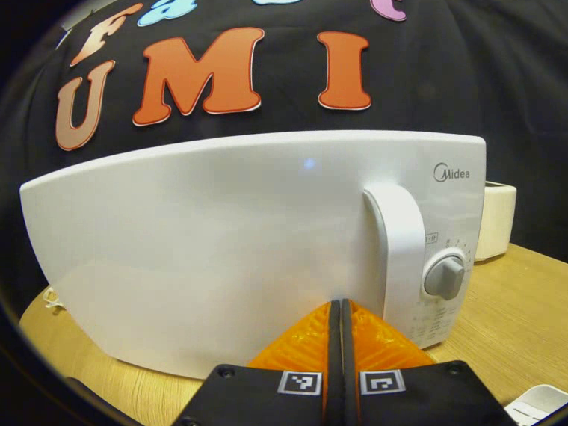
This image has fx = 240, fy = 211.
The distance from the camera to the white microwave oven at (244, 245) is 13.0 cm.
The distance from the camera to the vertical door handle at (400, 252) is 10.7 cm.
The distance from the camera to the spot at (430, 375) is 4.9 cm.
The distance from the camera to the spot at (225, 313) is 14.3 cm.
The distance from the camera to the spot at (514, 193) is 28.6 cm.
The distance from the camera to the spot at (357, 365) is 7.1 cm.
Between the spot at (365, 350) and the spot at (406, 242), the one that lies farther from the camera is the spot at (406, 242).
